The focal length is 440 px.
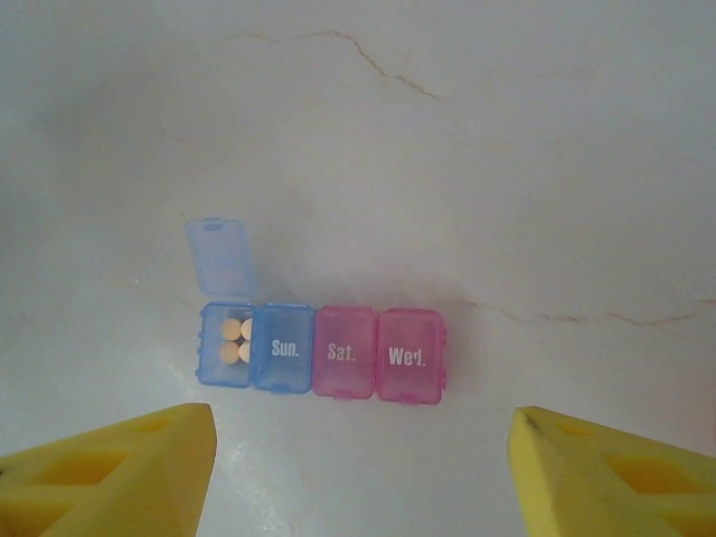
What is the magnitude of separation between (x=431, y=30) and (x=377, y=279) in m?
0.131

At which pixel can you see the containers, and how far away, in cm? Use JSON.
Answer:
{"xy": [324, 351], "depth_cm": 19.3}

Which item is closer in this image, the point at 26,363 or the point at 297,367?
the point at 297,367

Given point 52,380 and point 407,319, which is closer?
point 407,319

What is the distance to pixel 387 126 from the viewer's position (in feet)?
0.734

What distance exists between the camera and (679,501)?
5.8 centimetres

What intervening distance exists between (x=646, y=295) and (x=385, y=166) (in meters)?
0.132

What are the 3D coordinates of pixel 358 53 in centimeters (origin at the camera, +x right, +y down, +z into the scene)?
(0.1, -11.4, 23.2)

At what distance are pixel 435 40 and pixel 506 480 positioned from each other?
21.4 cm

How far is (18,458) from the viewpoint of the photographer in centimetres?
6.9

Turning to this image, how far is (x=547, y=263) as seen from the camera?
200 millimetres

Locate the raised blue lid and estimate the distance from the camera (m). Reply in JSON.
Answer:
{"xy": [220, 255], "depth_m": 0.234}

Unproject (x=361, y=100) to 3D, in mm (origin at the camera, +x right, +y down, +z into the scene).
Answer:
(3, -88, 228)

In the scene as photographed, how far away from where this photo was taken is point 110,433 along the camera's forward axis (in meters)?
0.076

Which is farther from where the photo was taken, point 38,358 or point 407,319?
point 38,358

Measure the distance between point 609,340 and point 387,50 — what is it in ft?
0.582

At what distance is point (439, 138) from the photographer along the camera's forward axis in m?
0.217

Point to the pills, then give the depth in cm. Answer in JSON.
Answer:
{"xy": [232, 329], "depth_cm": 20.7}

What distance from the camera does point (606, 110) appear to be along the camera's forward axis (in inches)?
7.97

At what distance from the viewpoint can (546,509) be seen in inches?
3.02
